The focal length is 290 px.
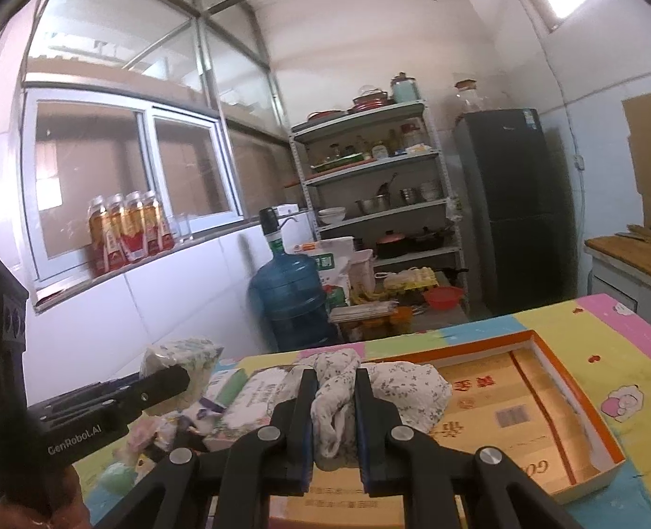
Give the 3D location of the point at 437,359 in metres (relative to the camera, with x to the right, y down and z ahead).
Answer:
(0.139, 0.115, 0.326)

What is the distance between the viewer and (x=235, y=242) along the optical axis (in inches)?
42.92

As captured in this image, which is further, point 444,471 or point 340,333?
point 340,333

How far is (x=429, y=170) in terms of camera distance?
6.797ft

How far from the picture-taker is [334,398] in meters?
0.096

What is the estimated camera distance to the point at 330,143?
7.176 ft

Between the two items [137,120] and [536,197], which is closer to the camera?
[137,120]

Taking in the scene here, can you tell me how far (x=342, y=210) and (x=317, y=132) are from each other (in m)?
0.626

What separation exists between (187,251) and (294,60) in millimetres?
2206

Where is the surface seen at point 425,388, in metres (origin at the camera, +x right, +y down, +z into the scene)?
(0.046, 0.055, 0.117)

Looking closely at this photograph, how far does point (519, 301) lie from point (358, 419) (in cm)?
203.1

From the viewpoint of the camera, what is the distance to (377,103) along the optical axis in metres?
1.815

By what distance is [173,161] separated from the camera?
0.990m

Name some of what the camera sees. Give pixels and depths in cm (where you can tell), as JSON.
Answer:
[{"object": "shallow orange-rimmed cardboard box", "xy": [566, 406], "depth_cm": 18.0}, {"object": "green sponge", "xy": [114, 479]}, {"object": "pack", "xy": [180, 355], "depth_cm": 16.3}]

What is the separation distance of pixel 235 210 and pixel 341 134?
125.4 cm

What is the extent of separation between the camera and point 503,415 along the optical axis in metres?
0.213

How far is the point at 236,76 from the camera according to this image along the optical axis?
166.6 cm

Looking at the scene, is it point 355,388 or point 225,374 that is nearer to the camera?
point 355,388
